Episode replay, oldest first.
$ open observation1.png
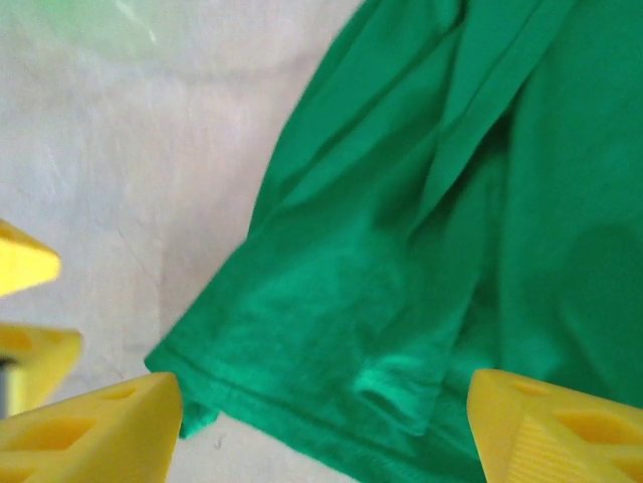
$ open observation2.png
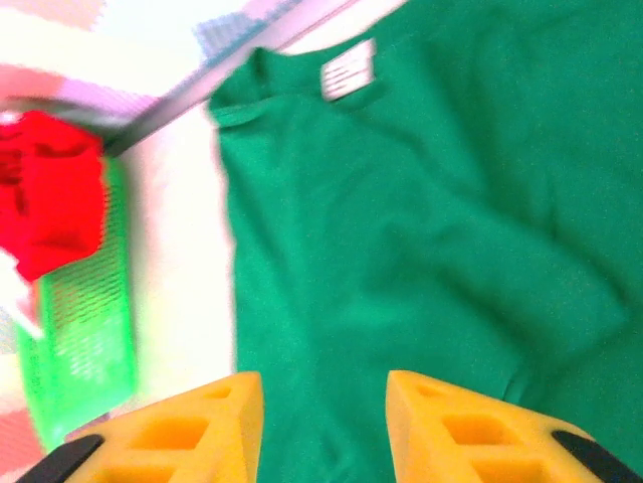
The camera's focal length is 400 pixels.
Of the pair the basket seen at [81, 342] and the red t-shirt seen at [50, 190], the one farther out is the basket.
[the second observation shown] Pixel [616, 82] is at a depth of 13 cm.
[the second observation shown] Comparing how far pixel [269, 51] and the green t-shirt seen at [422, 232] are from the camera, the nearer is the green t-shirt seen at [422, 232].
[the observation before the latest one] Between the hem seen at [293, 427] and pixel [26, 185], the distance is 31 cm.
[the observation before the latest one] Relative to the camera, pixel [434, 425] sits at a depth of 17 cm.
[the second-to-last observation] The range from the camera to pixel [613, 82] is 16 cm.
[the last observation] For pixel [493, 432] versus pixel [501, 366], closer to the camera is pixel [493, 432].
